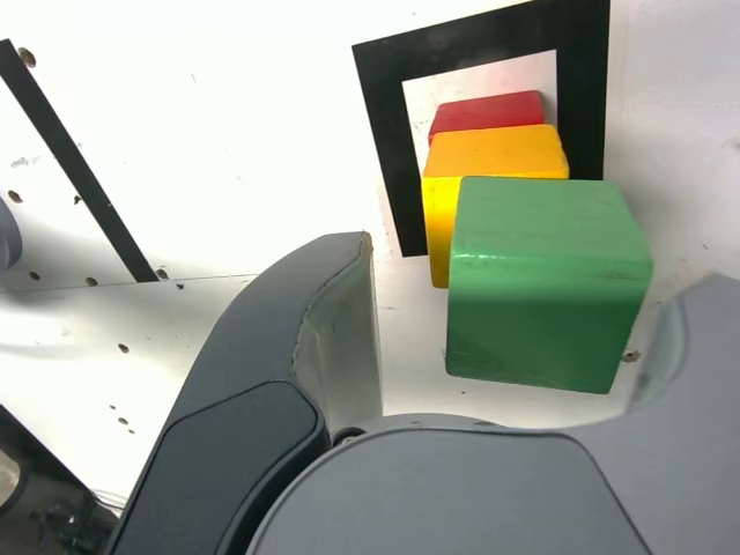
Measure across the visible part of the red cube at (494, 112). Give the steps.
Physical size: about 4.0 cm
Endpoints: (433, 124), (541, 104)
Size in the image = sqrt((541 - 433)^2 + (124 - 104)^2) = 110 px
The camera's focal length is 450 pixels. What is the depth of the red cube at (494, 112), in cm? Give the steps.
Depth = focal length * physical size / size in the image = 450 * 4.0 / 110 = 16.4 cm
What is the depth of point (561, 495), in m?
0.051
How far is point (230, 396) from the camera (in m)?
0.073
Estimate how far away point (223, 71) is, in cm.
20.7
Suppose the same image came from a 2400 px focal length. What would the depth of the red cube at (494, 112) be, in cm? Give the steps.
Depth = focal length * physical size / size in the image = 2400 * 4.0 / 110 = 87.3 cm
